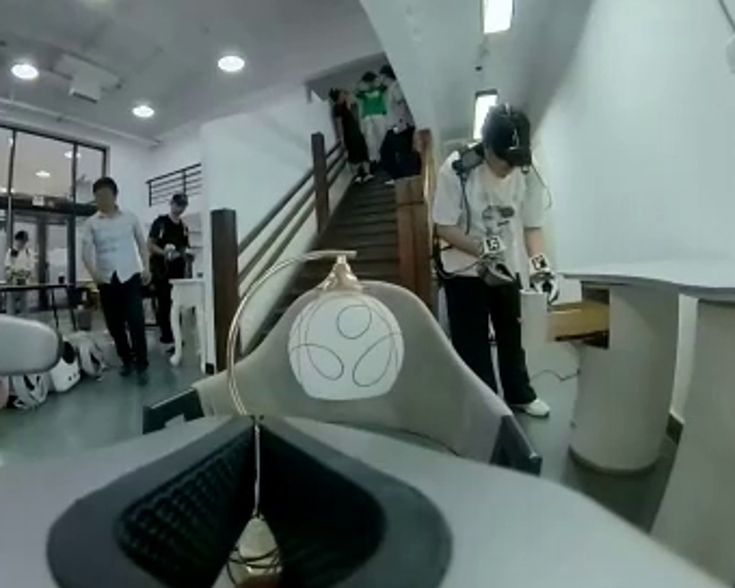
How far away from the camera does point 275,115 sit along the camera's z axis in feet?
10.438

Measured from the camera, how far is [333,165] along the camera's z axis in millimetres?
4530

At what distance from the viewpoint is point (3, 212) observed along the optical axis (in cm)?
340.9

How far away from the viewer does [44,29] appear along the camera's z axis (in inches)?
90.07

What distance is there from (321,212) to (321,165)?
0.676m

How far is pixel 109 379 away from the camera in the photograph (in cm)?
192.5

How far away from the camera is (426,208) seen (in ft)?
6.007

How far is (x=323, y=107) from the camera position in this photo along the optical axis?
456.2 cm

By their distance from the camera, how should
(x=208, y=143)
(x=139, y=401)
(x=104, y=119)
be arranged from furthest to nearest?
(x=104, y=119) → (x=208, y=143) → (x=139, y=401)

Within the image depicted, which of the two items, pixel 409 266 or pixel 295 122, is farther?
pixel 295 122

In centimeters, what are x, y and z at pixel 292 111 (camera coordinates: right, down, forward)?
(-81.4, -225.8, 360.0)

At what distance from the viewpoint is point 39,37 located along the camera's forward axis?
2.377 meters

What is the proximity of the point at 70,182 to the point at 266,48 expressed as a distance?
508.8 centimetres

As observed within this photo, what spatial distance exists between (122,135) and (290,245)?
579.5 centimetres

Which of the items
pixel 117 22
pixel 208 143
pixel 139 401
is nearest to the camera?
pixel 139 401

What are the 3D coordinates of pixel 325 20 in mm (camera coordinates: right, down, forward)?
(-356, -4064, 3961)

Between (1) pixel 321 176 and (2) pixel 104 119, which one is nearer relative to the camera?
(1) pixel 321 176

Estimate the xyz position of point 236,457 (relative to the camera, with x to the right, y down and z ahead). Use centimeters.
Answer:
(-3.6, 5.0, 8.8)

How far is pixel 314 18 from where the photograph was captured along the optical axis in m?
3.870

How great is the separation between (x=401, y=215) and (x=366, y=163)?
136.39 inches

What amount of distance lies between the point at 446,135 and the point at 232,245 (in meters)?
3.432

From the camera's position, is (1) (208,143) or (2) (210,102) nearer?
(1) (208,143)

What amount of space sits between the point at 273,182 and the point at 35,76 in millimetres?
5475
